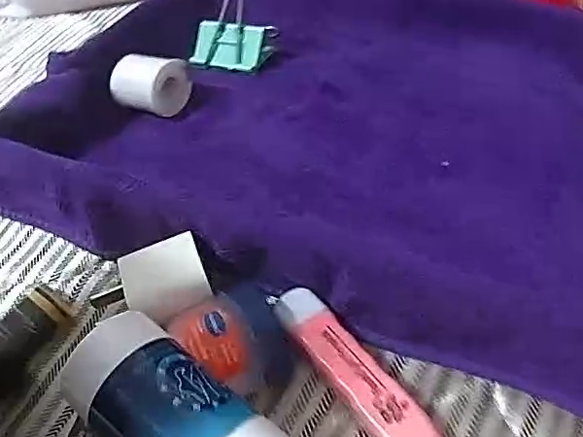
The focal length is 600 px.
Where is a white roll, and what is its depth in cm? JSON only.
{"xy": [150, 85], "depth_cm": 27.1}
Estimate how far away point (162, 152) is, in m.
0.273
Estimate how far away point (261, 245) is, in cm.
19.1
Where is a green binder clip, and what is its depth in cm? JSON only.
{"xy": [232, 47], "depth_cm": 30.3}
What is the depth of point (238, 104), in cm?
28.8
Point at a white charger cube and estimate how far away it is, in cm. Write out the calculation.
Position in the image: (159, 275)
Opposite edges: (125, 299), (203, 268)
Span in pixels = sqrt((203 - 125)^2 + (299 - 268)^2) = 84 px
Real span ≈ 2.8 cm
Depth = focal length * real span / span in pixels = 600 * 2.8 / 84 = 20.0 cm
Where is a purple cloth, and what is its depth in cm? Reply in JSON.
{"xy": [436, 187], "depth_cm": 23.3}
